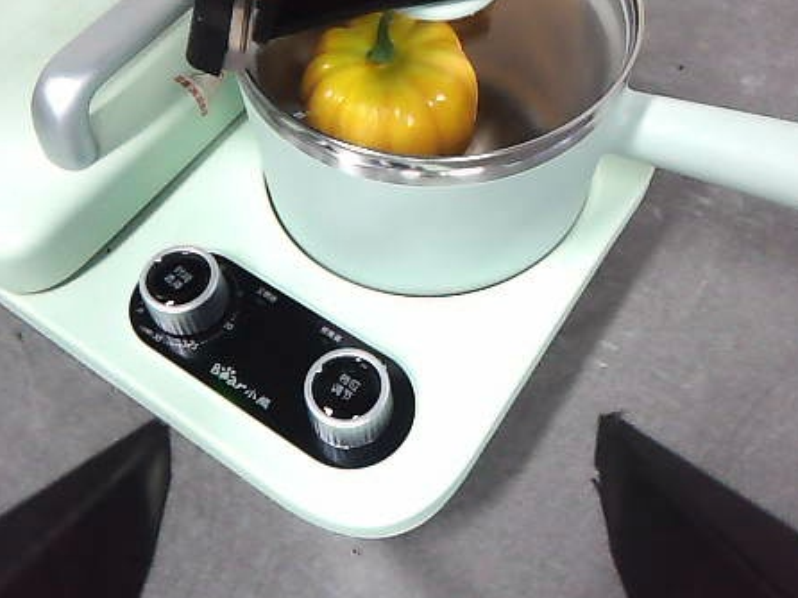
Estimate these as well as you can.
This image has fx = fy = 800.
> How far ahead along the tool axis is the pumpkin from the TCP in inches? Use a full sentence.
The along-axis distance from the fingertips to the pumpkin works out to 9.6 in.
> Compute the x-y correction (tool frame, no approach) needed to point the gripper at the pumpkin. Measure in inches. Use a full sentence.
To face the pumpkin head-on, the hand should translate 0.2 in right and 0.6 in up.
